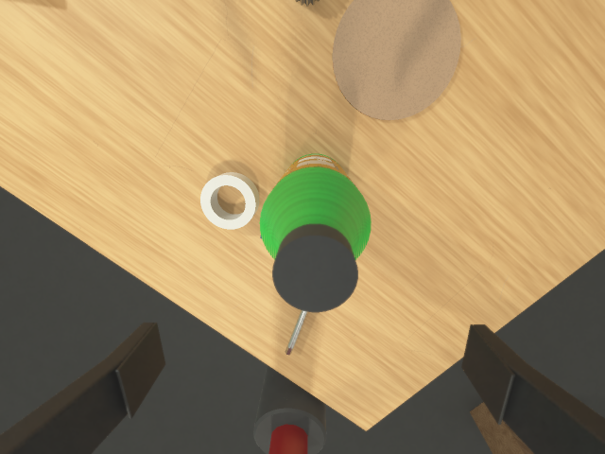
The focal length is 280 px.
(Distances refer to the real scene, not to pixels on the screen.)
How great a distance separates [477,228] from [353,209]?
0.204 metres

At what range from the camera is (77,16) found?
0.758ft

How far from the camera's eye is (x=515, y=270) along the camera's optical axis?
0.285 meters

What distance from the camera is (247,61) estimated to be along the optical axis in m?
0.236

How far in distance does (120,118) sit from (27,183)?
121mm

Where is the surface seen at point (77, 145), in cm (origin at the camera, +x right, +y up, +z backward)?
(-21.0, 7.6, -26.4)

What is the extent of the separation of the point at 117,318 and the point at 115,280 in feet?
0.592

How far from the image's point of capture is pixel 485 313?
0.302m

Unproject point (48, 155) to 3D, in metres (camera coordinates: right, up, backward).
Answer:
(-0.240, 0.068, -0.268)

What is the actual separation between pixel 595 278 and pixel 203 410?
5.572 ft

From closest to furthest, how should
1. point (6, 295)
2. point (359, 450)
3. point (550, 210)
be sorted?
1. point (550, 210)
2. point (6, 295)
3. point (359, 450)

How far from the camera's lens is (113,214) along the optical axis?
284mm

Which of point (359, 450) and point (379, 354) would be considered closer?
point (379, 354)

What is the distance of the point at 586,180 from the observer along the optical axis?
0.255 meters

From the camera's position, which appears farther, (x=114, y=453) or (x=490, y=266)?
(x=114, y=453)

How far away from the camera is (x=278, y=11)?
0.224 metres

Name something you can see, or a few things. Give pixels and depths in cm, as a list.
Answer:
- coaster (395, 55): 22.7 cm
- bottle (315, 249): 9.6 cm

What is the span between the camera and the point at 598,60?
22.5 centimetres
